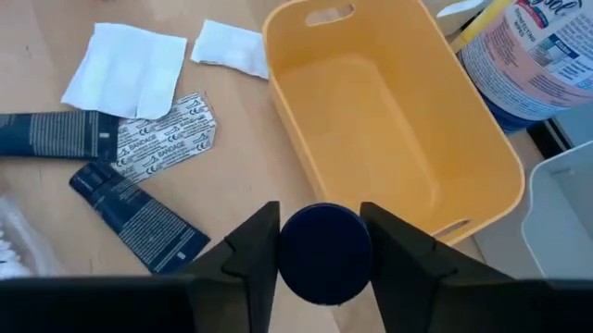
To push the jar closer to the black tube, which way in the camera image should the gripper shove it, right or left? left
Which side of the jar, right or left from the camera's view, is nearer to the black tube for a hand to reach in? left
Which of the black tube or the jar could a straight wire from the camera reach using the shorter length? the black tube
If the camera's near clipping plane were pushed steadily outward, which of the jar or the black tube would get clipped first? the black tube
